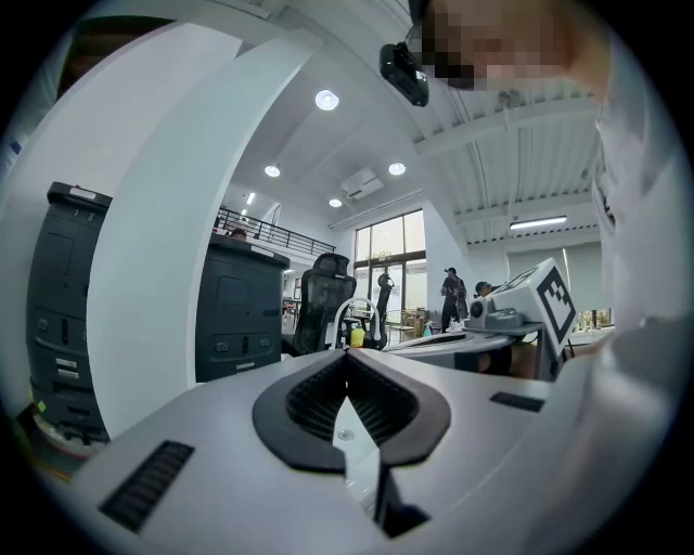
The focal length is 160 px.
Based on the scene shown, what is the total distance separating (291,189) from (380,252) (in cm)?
434.4

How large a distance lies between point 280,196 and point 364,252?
411.7 centimetres

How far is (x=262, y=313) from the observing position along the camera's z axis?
764 mm

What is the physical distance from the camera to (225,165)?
1.028 feet

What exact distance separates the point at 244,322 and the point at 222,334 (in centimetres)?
11.4

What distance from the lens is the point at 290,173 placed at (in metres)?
4.944

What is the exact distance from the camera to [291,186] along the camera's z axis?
225.55 inches

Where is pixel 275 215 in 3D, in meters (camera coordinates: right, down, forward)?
(-2.787, -2.343, 6.007)

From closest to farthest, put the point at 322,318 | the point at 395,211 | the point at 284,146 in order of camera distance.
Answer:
the point at 322,318 < the point at 284,146 < the point at 395,211

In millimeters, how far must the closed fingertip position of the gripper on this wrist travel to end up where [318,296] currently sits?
1025

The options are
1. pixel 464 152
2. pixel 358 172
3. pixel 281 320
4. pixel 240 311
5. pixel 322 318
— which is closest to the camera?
pixel 240 311

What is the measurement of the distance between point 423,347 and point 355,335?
0.625m

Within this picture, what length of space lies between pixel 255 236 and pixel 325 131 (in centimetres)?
426.1

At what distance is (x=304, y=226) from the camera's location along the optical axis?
6.742 m

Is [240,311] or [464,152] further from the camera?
[464,152]

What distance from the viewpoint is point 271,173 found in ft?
15.736

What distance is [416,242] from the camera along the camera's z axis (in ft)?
17.755

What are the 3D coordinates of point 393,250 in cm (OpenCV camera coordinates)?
(180.3, -88.0, 607.7)

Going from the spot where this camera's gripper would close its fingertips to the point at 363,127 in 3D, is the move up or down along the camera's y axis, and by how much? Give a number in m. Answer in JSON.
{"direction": "up", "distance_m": 3.585}

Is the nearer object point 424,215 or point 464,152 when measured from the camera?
point 464,152

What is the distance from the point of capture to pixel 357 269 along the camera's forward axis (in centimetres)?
715.3

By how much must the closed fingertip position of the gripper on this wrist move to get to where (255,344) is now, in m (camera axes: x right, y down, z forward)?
(-0.452, 0.293, 0.594)

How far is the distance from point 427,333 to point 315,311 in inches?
38.08

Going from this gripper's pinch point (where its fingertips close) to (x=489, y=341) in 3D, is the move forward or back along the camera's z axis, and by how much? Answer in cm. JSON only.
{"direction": "back", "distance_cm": 2.2}

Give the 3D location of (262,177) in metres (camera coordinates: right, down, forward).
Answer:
(-2.961, -3.457, 4.961)

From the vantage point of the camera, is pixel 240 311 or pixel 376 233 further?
pixel 376 233

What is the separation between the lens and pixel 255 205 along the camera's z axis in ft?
18.289
